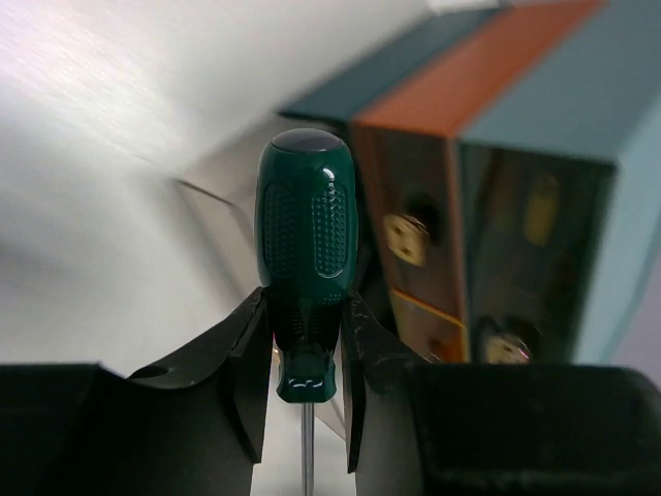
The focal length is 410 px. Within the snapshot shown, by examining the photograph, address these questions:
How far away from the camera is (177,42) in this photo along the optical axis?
0.249 metres

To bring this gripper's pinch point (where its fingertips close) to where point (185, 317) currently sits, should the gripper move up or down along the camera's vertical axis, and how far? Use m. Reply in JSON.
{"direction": "down", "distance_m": 0.035}

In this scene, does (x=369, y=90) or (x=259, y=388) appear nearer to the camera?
(x=259, y=388)

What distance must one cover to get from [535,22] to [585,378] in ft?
1.276

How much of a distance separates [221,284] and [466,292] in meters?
0.190

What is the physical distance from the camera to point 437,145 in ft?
0.716

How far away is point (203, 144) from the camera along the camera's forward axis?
28.4 centimetres

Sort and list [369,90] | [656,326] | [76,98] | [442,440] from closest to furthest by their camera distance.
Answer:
[442,440] → [76,98] → [369,90] → [656,326]

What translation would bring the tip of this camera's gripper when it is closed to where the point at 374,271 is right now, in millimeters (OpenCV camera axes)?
(50, 0, 205)

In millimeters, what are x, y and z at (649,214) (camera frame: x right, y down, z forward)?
(240, -28, 295)

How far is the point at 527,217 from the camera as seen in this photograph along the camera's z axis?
0.668 feet

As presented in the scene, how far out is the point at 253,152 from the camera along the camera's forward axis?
0.315 meters

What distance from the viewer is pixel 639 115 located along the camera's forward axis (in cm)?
19.1

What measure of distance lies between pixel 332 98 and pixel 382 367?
262 mm

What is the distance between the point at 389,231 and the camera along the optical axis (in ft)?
0.961

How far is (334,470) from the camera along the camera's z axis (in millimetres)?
573

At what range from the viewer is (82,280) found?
25.6 centimetres

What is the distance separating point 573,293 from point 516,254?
1.36 inches

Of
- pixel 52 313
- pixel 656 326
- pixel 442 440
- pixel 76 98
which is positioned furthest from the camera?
pixel 656 326

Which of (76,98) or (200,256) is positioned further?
(200,256)

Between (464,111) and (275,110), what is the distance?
0.489 ft

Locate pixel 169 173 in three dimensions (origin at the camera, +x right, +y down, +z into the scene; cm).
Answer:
(-10.3, -5.3, 27.3)

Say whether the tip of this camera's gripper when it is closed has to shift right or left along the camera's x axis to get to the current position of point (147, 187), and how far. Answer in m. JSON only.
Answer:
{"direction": "left", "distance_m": 0.110}

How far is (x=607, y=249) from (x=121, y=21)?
29.0 cm

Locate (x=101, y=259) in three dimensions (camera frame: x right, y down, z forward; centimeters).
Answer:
(-14.3, 0.5, 26.0)

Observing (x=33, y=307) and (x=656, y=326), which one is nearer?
(x=33, y=307)

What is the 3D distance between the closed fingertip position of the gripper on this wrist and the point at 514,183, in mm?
122
